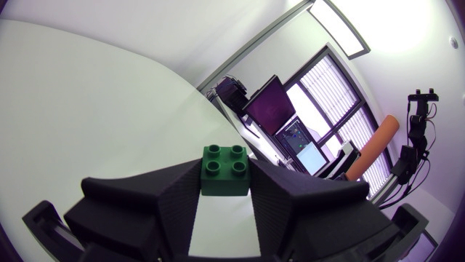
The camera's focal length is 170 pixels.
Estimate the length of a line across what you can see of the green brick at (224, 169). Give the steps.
Real size ~ 3.4 cm
Opposite edges: (224, 146), (224, 196)
Apparent size = 196 - 146 = 50 px
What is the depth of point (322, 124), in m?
2.474
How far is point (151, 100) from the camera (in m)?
0.484
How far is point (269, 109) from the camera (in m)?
1.620
